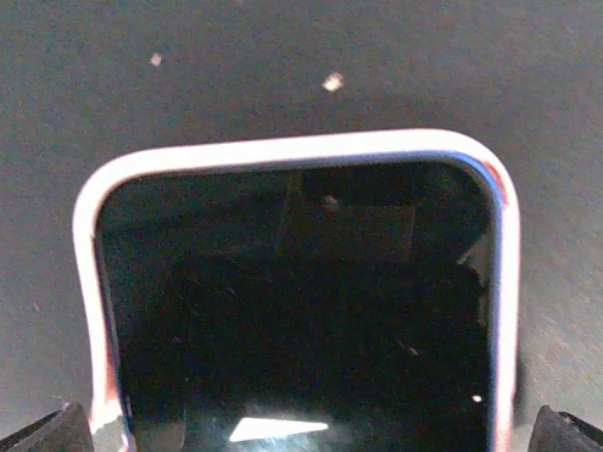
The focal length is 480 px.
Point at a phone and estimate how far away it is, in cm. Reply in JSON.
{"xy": [301, 299], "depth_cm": 9.6}
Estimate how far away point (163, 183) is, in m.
0.092
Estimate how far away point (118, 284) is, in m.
0.097
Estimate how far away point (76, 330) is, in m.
0.102
